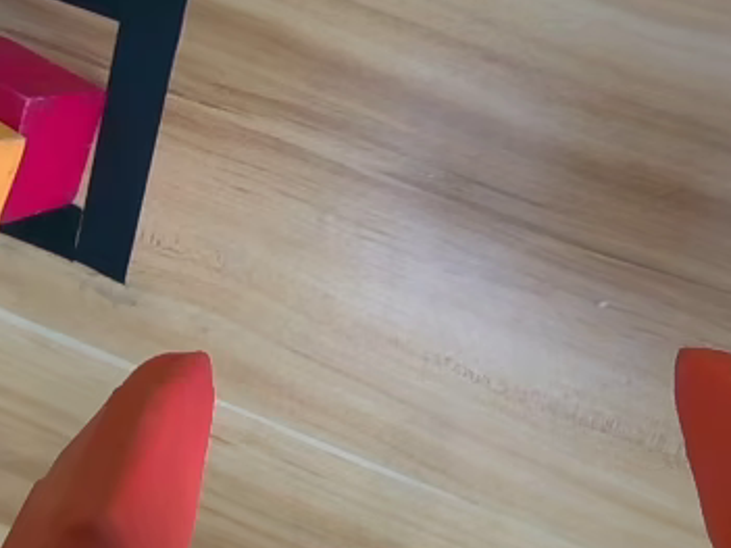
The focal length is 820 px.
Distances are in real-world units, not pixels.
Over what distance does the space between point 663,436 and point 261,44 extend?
0.569 ft

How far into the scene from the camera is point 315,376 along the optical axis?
0.276 meters

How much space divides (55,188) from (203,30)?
0.068 meters

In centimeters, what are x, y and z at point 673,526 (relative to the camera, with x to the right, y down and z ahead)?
(10.1, 8.3, 25.7)

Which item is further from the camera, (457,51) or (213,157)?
(213,157)

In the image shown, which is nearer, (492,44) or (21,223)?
(492,44)

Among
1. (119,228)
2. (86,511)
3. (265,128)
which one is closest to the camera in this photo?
(86,511)

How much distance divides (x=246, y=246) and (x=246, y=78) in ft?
0.174

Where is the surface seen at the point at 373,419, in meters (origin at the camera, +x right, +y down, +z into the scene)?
(0.003, 0.050, 0.275)

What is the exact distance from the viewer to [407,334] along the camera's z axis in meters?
0.264

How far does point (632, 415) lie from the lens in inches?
9.89

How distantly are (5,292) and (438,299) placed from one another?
0.158m

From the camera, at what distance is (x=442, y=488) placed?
0.902 feet

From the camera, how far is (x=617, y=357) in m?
0.248

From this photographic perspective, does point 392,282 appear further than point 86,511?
Yes

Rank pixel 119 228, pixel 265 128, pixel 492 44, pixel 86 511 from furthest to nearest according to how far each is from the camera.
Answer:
pixel 119 228
pixel 265 128
pixel 492 44
pixel 86 511

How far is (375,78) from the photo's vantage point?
0.247 meters

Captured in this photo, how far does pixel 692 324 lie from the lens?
240 millimetres

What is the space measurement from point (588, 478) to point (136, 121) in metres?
0.186

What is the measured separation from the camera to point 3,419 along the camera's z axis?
315 millimetres

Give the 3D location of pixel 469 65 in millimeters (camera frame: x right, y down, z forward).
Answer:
(30, -60, 239)

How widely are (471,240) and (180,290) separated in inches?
3.99

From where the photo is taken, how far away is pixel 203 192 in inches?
10.64
